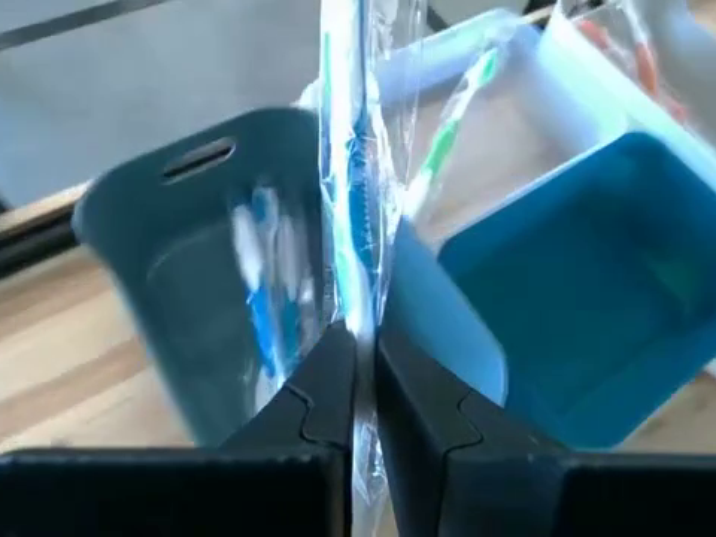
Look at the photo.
Is point [451, 97] in excess of 0.6 m from the lens?
A: No
B: Yes
Answer:
A: No
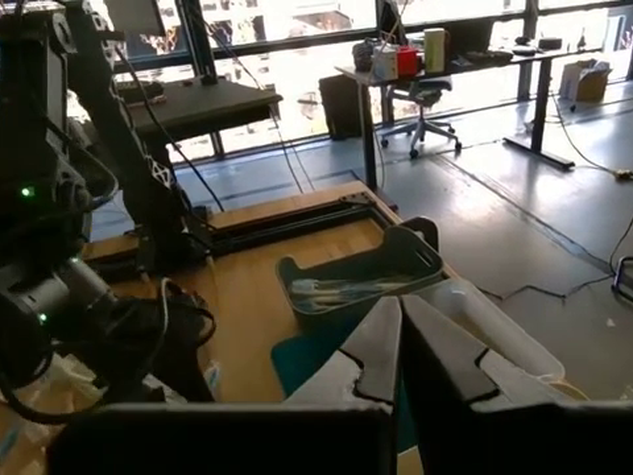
Is point [310, 98] in excess of 5 m from the lens?
A: No
B: Yes
Answer:
A: No
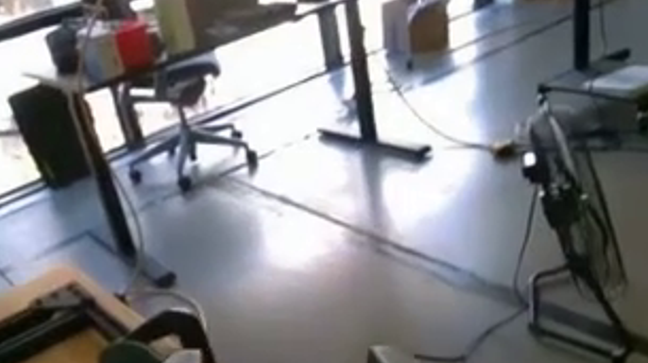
Is point [321, 164] in excess of 6.3 m from the lens?
A: No
B: Yes
Answer:
A: No
